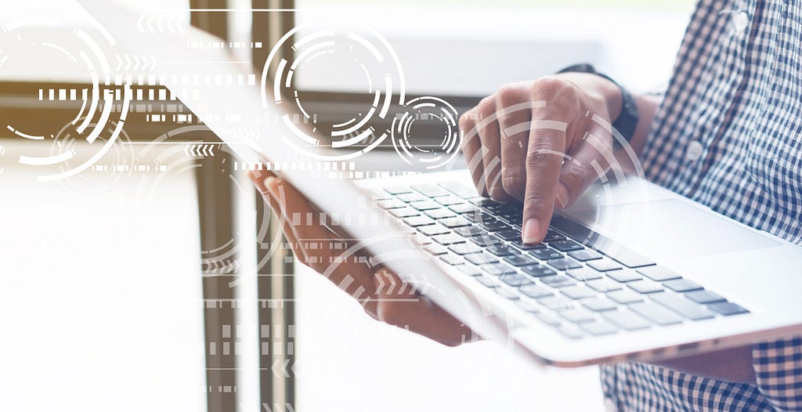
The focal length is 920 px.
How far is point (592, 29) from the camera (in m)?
0.849
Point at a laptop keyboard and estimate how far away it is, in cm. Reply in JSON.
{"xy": [550, 265], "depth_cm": 59.9}
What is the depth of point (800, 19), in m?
0.680
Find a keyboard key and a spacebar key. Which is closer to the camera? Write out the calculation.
Keyboard key: at (681, 306), depth ≈ 53.7 cm
Spacebar key: at (600, 243), depth ≈ 64.1 cm
Compare the depths: 53.7 < 64.1
Answer: keyboard key
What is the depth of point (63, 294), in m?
0.681
